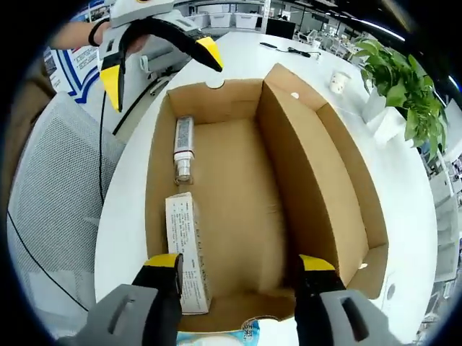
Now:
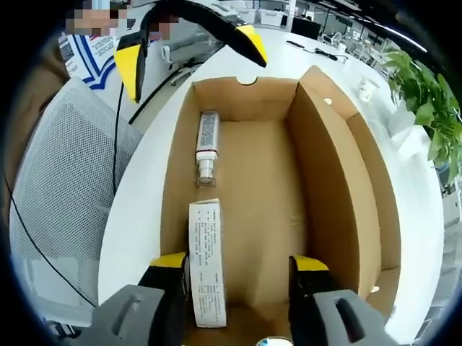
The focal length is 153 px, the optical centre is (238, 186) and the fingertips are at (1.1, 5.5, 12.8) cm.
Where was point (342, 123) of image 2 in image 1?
[311, 115]
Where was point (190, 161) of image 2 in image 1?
[169, 163]
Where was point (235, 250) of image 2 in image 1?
[215, 240]
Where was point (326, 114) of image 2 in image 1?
[290, 108]
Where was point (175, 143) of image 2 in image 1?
[153, 148]
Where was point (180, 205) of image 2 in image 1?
[161, 203]
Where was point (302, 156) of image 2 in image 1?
[272, 149]
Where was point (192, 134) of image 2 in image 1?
[169, 138]
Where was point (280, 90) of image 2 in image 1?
[247, 90]
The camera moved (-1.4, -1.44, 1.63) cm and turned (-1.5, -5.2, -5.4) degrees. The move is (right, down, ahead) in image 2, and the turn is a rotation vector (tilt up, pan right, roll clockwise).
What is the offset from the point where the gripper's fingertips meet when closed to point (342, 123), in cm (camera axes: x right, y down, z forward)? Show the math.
Same point in image 1: (311, 115)
Lens distortion: too large to triangulate
Depth: about 20.1 cm
Right of the camera: about 17.9 cm
Down from the camera: about -10.8 cm
Offset = (right, down, depth) - fingertips = (17.9, -10.8, 20.1) - (1.1, 5.5, 12.8) = (16.8, -16.3, 7.3) cm
Between the fingers? no
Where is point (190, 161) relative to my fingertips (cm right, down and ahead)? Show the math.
Same point in image 1: (169, 163)
Lens distortion: small
With the camera's turn undone = (169, 163) rotated by (1.5, 5.2, 5.4) degrees = (187, 154)
Disparity in y = 154 - 161 = -7 px, too small to triangulate
Depth: about 17.7 cm
Right of the camera: about -5.7 cm
Down from the camera: about -3.0 cm
Offset = (right, down, depth) - fingertips = (-5.7, -3.0, 17.7) - (1.1, 5.5, 12.8) = (-6.8, -8.5, 4.9) cm
Between the fingers? no
